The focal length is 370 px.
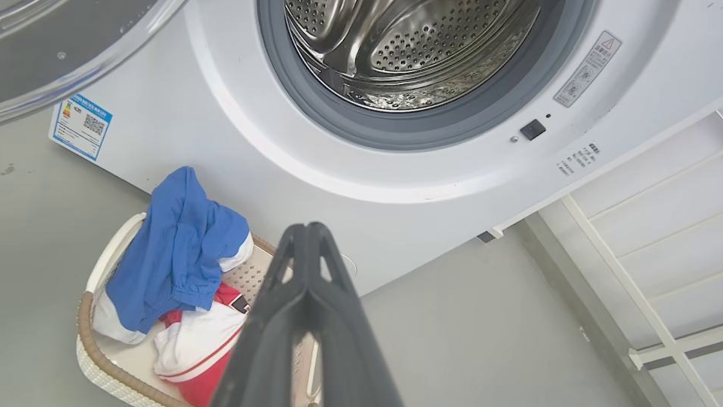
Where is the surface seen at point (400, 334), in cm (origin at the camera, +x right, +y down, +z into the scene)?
(8.8, 30.4, 86.5)

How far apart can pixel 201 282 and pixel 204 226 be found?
74 millimetres

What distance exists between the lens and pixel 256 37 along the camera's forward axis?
41.9 cm

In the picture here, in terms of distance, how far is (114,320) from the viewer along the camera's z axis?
1.327 feet

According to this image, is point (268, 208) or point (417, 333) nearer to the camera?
point (268, 208)

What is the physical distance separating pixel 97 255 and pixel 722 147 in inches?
83.52

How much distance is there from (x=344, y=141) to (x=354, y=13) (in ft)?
1.255

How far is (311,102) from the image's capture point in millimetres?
475

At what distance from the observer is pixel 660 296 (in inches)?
68.81

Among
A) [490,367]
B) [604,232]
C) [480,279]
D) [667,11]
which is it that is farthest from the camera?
[604,232]

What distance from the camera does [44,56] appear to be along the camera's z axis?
23.2 centimetres

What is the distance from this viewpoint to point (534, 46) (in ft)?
1.435

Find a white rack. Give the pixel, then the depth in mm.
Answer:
(699,268), 1644 mm

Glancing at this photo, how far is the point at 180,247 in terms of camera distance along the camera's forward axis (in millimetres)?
449

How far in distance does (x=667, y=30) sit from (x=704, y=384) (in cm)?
195.7

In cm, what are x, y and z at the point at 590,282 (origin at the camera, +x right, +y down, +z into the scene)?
(111.8, 39.2, 193.7)

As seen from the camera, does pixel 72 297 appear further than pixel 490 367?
No

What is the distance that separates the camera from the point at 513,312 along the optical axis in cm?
131.3
